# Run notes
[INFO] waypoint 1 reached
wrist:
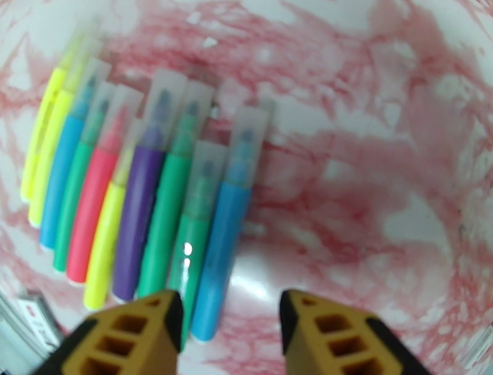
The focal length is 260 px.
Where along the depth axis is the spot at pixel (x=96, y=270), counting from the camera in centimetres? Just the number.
13.1
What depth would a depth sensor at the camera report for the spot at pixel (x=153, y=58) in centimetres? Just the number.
12.6
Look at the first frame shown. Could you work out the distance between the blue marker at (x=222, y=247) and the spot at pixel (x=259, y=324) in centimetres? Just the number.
6.2
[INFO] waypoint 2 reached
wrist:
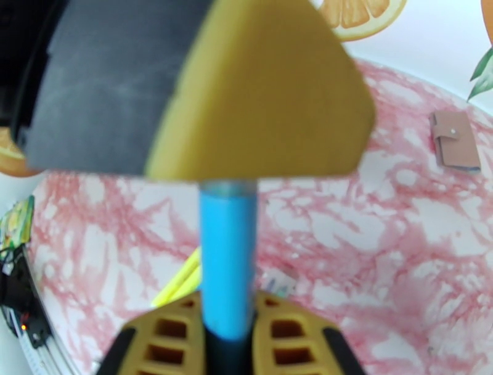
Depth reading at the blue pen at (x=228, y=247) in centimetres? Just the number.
5.2
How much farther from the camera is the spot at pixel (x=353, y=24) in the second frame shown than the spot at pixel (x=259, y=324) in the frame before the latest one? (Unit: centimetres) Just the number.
25.1
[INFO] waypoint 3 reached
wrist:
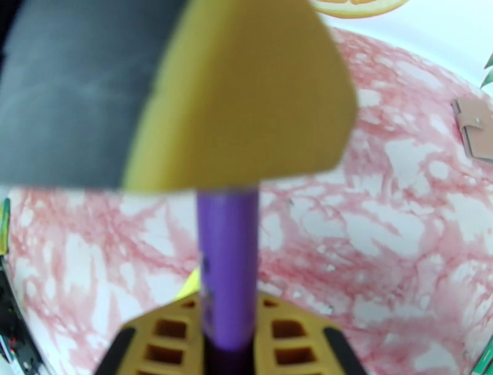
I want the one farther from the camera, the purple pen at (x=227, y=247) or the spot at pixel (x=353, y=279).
spot at pixel (x=353, y=279)
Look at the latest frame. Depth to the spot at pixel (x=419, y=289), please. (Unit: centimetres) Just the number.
16.4
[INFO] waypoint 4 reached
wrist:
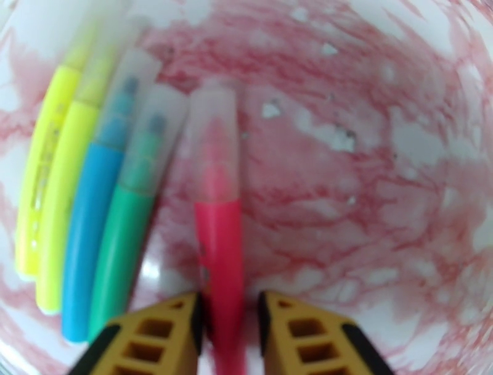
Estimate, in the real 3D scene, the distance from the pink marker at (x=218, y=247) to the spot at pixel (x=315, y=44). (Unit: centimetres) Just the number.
8.4
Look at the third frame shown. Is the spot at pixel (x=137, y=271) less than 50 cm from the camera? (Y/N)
Y
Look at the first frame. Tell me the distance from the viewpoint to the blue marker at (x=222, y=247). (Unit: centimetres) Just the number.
12.0
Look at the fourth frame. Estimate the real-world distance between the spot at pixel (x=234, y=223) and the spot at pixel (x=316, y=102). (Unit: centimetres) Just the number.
5.3
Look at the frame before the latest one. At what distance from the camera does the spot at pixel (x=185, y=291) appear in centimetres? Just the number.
20.8
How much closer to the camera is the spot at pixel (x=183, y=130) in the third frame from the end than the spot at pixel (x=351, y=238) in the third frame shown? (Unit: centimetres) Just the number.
18.0
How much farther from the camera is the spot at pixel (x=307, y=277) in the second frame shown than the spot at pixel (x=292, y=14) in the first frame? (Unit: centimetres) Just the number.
12.3
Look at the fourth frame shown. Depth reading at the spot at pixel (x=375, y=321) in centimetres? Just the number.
9.4
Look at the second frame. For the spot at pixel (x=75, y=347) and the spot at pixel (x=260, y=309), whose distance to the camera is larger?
spot at pixel (x=75, y=347)
